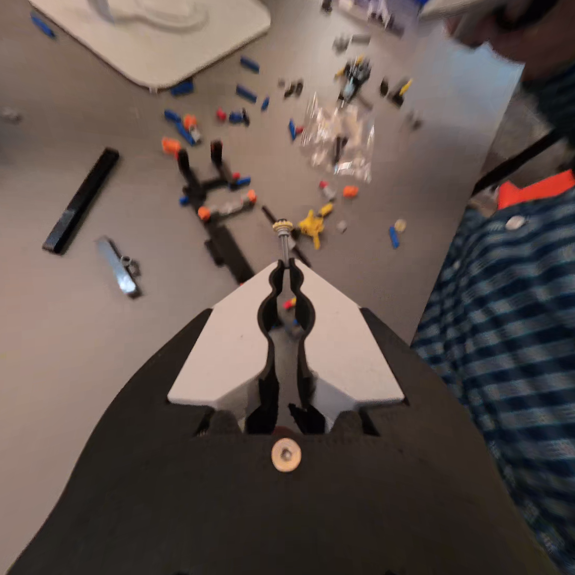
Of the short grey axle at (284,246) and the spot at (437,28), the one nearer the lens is the short grey axle at (284,246).
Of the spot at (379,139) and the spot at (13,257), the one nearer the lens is the spot at (13,257).
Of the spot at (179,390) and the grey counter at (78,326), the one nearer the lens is the spot at (179,390).
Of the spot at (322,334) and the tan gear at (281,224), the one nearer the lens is the spot at (322,334).
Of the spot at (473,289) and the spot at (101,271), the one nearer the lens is the spot at (101,271).
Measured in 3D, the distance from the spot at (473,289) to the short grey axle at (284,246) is 19.2 centimetres.
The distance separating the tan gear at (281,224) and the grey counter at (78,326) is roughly 16.3 centimetres.
